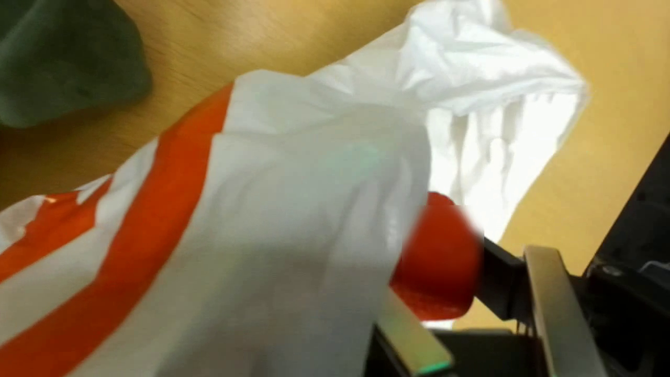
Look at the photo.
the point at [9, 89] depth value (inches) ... 6
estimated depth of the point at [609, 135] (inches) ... 18
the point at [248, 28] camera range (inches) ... 9
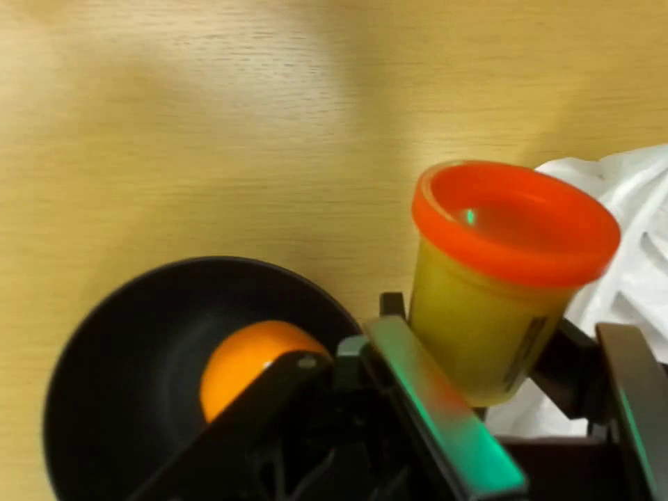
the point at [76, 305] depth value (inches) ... 13
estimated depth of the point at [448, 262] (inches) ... 4
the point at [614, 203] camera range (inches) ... 11
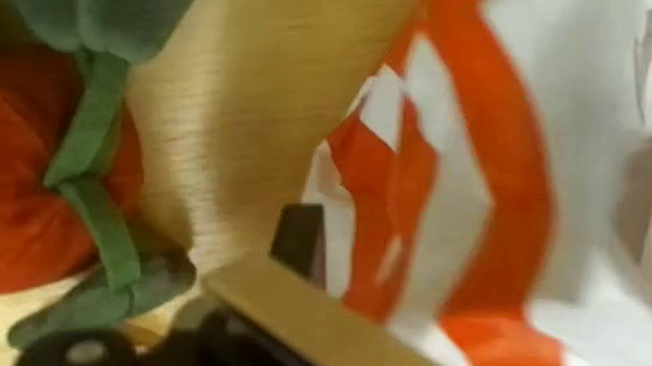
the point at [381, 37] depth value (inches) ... 13
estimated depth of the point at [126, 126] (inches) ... 12
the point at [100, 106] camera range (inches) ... 10
